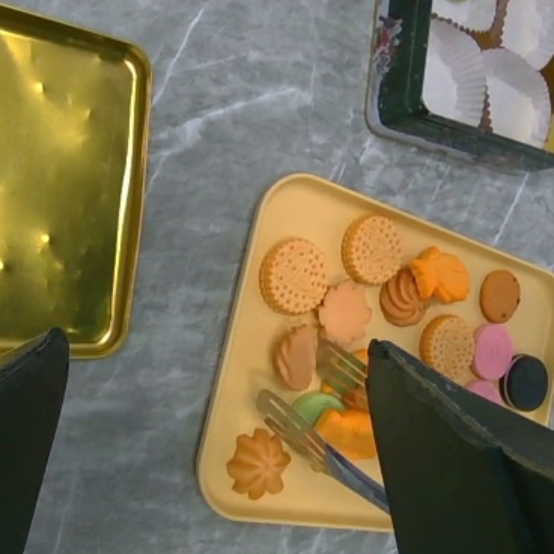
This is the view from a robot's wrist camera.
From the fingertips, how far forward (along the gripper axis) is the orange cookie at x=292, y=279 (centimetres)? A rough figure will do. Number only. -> 16
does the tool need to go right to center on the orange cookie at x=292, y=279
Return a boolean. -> true
